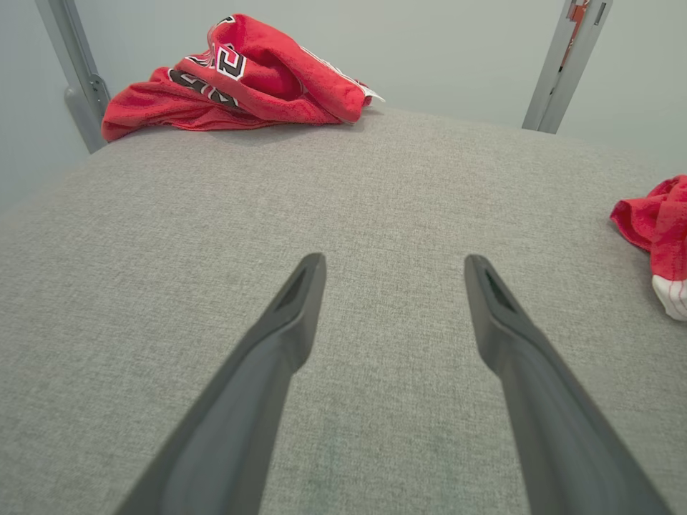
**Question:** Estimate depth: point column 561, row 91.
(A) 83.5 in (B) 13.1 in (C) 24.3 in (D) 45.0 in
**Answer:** (C)

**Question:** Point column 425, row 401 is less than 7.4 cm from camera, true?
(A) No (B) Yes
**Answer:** (A)

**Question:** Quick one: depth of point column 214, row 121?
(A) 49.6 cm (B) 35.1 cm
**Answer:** (B)

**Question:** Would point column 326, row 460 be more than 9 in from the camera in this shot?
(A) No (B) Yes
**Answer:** (A)

